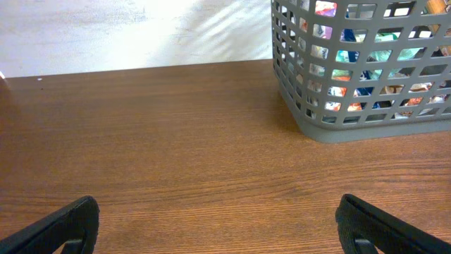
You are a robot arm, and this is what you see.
Q: Distance the end effector must still advance to draw even with the basket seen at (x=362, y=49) (centimetres)?
A: About 18 centimeters
Q: Where does the basket sit laterally compared with the fingertips (centimetres)?
A: 14 centimeters to the right
Q: Homework: in the wrist camera image, how far above or below the gripper axis is the basket (centimetres)?
A: 4 centimeters up
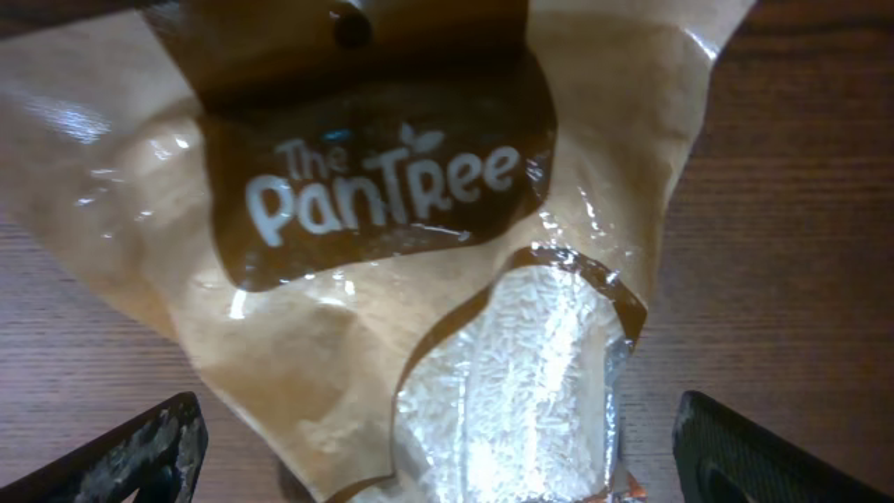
Q: Distance the end effector must still advance to draw even with the pantree pouch (centimetres)?
A: About 1 centimeter
Q: Where does the pantree pouch sit laterally compared with the fingertips (centimetres)?
A: 2 centimeters to the left
Q: Homework: in the wrist camera image, how far above or below the gripper axis is the pantree pouch (centimetres)?
A: 5 centimeters up
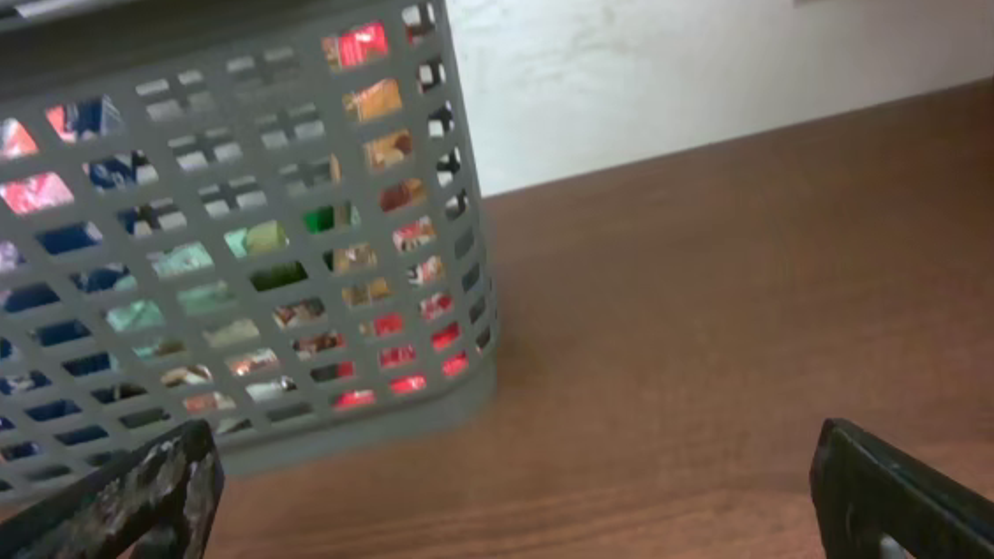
Q: Distance the end effector must still advance to draw even with the basket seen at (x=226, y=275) (centimetres)?
A: About 17 centimeters
Q: Where does the basket sit laterally compared with the fingertips (centimetres)?
A: 14 centimeters to the left
